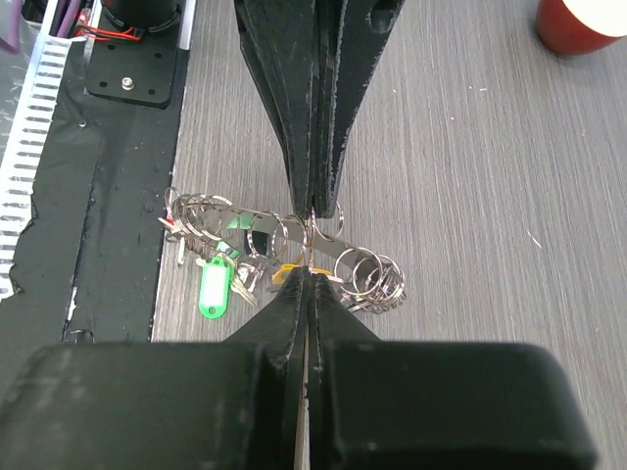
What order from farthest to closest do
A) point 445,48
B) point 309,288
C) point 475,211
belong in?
point 445,48 → point 475,211 → point 309,288

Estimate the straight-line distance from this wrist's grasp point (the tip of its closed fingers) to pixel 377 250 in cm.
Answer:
22.0

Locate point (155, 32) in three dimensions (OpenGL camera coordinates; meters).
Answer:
(-0.149, 0.188, -0.354)

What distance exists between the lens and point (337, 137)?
0.129 meters

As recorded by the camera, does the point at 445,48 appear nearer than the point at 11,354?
No

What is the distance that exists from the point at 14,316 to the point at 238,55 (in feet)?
0.979

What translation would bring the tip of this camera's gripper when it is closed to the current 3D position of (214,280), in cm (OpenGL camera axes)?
(-8.0, -2.0, -16.7)

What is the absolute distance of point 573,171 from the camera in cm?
45.1

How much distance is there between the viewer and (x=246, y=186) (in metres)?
0.347

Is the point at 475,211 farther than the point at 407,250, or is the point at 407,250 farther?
the point at 475,211

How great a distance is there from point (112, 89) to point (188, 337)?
22.5 centimetres

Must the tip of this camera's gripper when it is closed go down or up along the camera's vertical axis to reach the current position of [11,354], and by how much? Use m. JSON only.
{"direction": "down", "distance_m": 0.067}

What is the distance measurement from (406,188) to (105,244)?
0.911ft

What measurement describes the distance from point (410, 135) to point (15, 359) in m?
0.394

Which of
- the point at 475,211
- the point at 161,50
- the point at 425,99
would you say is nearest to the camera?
the point at 161,50

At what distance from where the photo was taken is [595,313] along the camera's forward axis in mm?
401

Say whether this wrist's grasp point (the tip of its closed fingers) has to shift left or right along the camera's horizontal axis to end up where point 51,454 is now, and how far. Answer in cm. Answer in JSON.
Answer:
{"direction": "left", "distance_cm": 1.7}

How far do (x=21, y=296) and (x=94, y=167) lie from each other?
0.112 m

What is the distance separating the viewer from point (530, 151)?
0.443 metres

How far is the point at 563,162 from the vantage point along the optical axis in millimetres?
451

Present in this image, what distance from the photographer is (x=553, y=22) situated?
1.509ft

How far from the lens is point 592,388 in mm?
375

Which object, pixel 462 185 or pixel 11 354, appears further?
pixel 462 185

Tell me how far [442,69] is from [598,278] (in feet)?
0.957

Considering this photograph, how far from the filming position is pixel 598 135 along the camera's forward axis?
47.8 centimetres

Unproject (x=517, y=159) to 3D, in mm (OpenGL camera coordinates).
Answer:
(231, 86, -434)

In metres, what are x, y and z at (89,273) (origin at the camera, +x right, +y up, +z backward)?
(-0.175, -0.030, -0.296)
